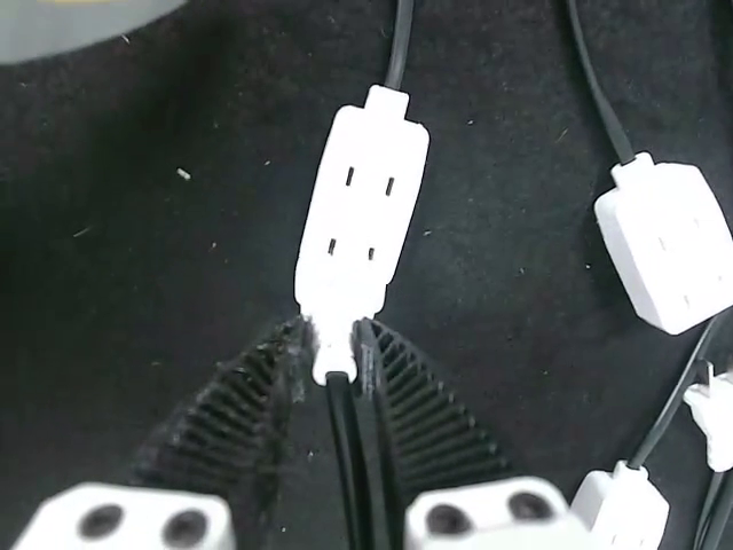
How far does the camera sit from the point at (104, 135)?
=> 15.7 centimeters.
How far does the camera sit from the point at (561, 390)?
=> 19.8 centimeters.
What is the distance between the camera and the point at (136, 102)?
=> 15.5 centimeters.
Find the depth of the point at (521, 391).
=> 19.7 centimeters.
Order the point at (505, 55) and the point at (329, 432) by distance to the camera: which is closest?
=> The point at (505, 55).
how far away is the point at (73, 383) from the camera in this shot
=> 18.3 centimeters.
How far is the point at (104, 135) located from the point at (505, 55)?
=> 12.3 centimeters.
